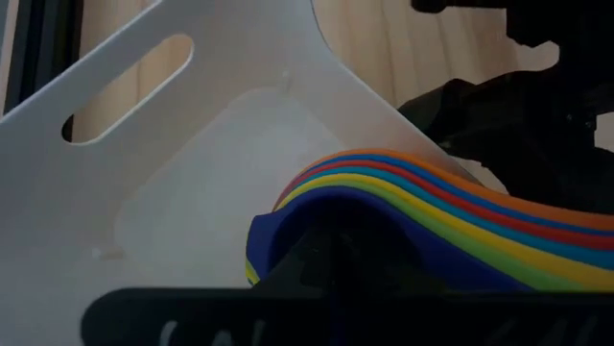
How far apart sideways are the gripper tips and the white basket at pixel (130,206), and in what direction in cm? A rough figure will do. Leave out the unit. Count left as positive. 10
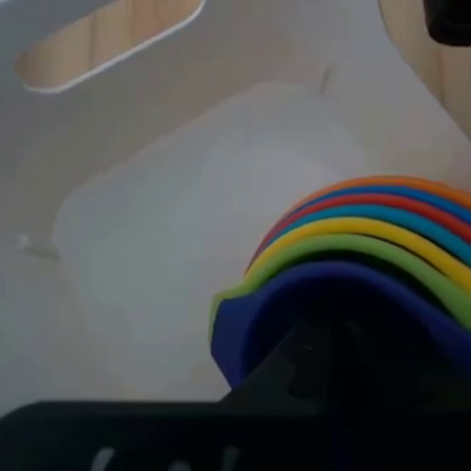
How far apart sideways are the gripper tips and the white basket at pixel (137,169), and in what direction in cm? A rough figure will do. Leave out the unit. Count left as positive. 7
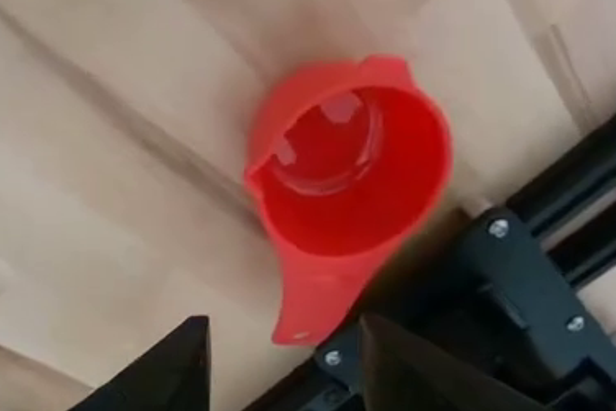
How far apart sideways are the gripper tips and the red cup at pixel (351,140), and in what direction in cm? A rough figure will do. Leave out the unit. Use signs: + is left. -4
